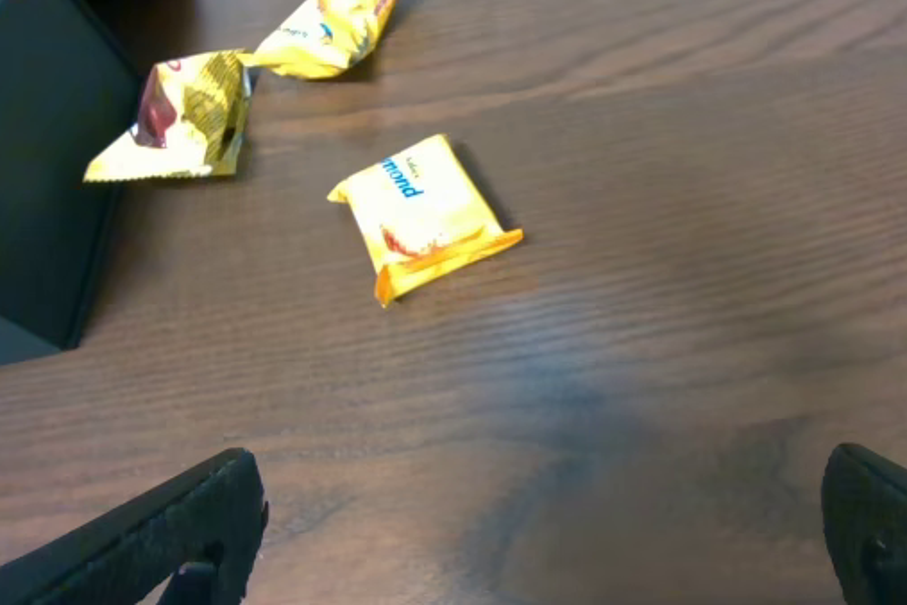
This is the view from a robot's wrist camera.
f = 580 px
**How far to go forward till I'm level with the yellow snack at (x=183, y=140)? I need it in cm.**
19.0 cm

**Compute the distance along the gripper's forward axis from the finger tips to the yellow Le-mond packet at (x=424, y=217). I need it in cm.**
14.7 cm

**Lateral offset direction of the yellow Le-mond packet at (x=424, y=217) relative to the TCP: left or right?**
left

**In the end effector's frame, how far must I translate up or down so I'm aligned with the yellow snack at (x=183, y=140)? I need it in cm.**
2.1 cm up

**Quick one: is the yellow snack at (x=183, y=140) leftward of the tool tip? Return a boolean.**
true

